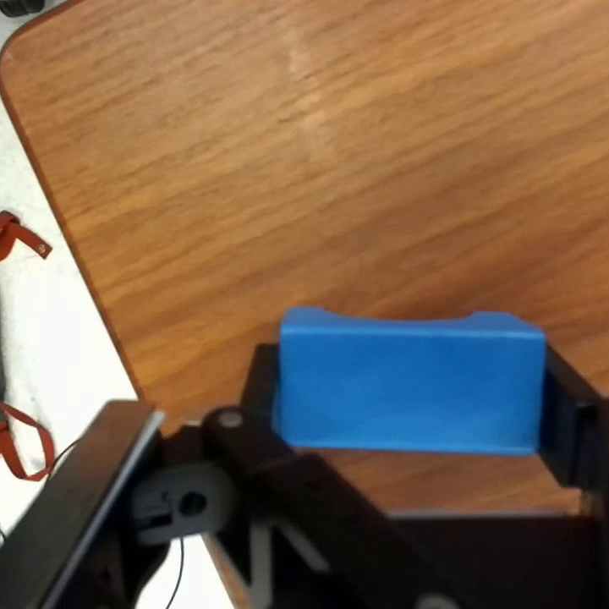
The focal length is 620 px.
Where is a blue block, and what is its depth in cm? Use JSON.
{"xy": [412, 384], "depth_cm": 14.6}
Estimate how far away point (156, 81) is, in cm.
17.9
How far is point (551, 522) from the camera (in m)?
0.095
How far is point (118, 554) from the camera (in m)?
0.096
